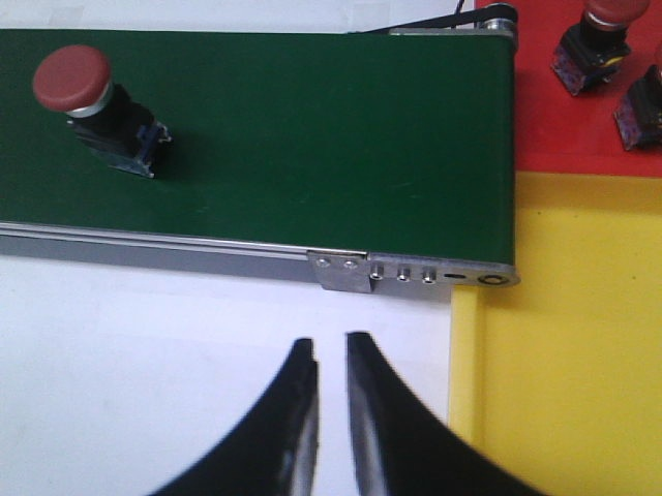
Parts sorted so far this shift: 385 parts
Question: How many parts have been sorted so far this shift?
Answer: So far this shift, 385 parts have been sorted.

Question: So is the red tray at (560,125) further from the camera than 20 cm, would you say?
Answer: Yes

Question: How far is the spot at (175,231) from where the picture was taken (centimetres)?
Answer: It's about 29.3 cm away.

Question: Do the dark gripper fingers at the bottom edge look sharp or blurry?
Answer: The gripper fingers look blurry.

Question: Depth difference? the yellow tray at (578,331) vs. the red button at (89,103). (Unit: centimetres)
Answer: 6.7 cm farther.

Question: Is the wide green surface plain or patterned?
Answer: The green surface is plain, with no pattern.

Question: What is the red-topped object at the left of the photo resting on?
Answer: It is resting on the green surface.

